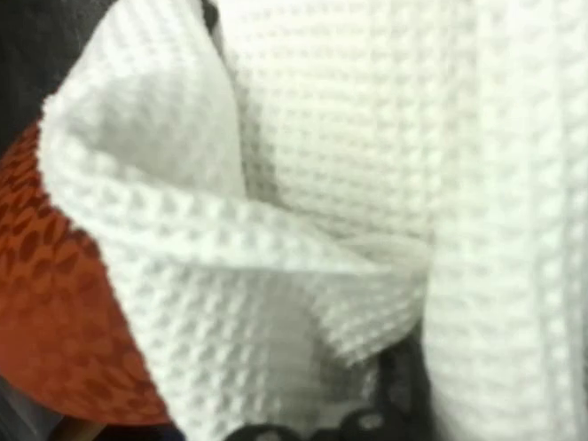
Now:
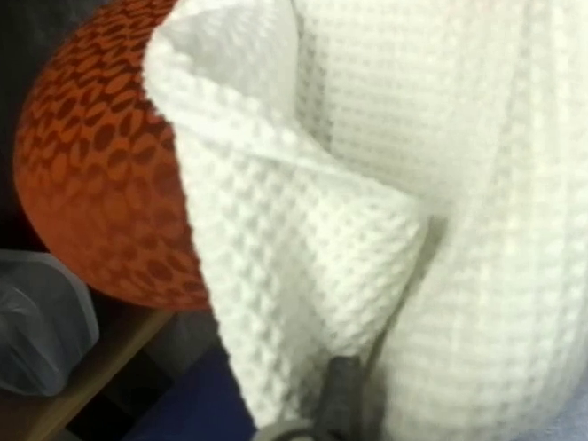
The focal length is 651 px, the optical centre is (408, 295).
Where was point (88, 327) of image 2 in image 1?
hidden
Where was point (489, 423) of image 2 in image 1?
moved
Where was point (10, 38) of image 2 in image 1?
out of view
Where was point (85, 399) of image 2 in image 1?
out of view
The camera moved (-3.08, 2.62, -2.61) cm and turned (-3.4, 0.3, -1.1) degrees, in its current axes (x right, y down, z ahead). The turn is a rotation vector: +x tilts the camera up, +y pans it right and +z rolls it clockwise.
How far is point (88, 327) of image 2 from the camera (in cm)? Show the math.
In image 1: hidden, so can't triangulate
Estimated depth ≈ 130.1 cm
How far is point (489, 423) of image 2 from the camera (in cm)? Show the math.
In image 1: it moved, so can't triangulate
Estimated depth ≈ 14.7 cm
